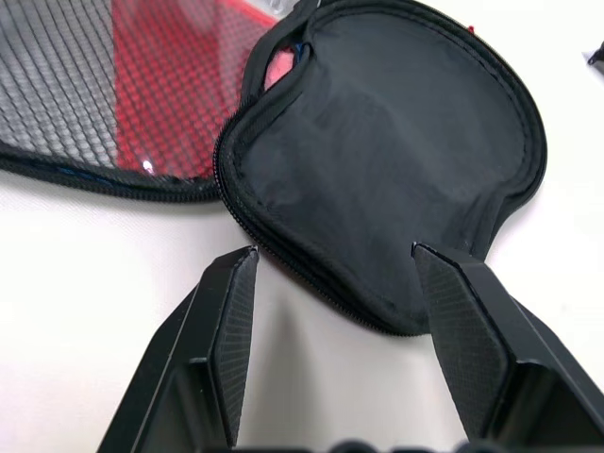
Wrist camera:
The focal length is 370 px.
The point at x=189, y=110 appears at a camera distance of 14.6 centimetres.
Seen from the camera, of the point at x=470, y=140 and the point at x=170, y=113 the further one is the point at x=470, y=140.
From the camera's viewpoint, the farther of the point at x=202, y=149 and the point at x=95, y=282 is the point at x=202, y=149.
